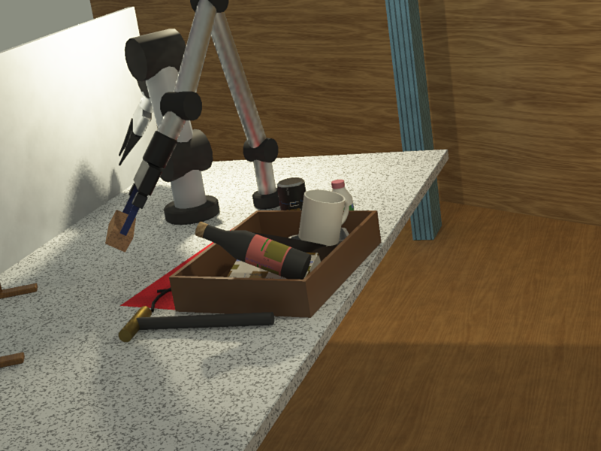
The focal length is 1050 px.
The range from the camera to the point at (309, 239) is 218 cm.
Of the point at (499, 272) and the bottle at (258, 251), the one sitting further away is the point at (499, 272).
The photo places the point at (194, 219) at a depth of 265 cm.
